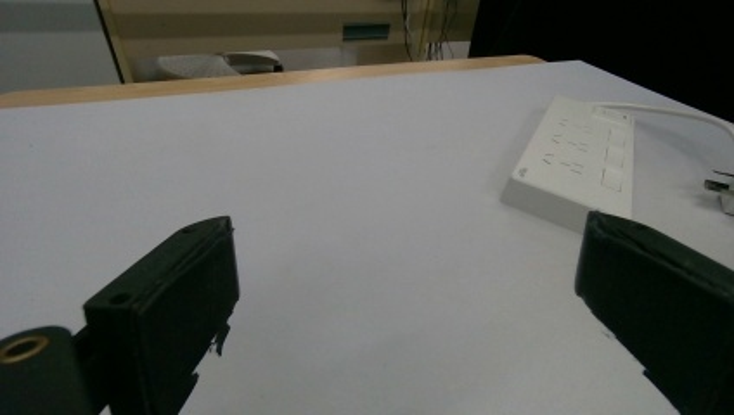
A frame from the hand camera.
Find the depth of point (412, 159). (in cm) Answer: About 33.5 centimetres.
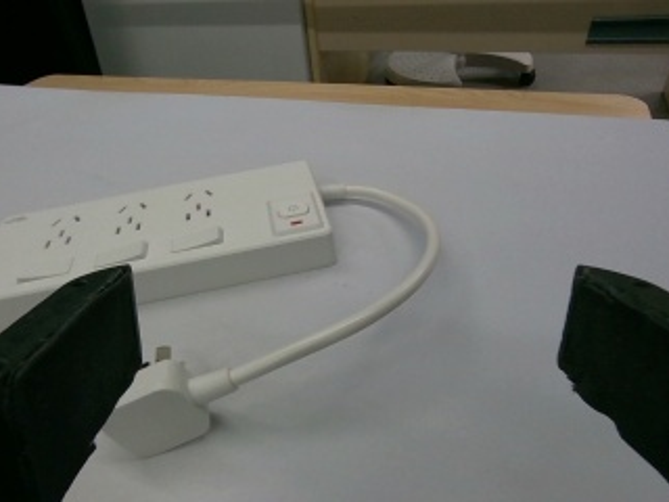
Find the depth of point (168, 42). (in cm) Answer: About 158.9 centimetres.
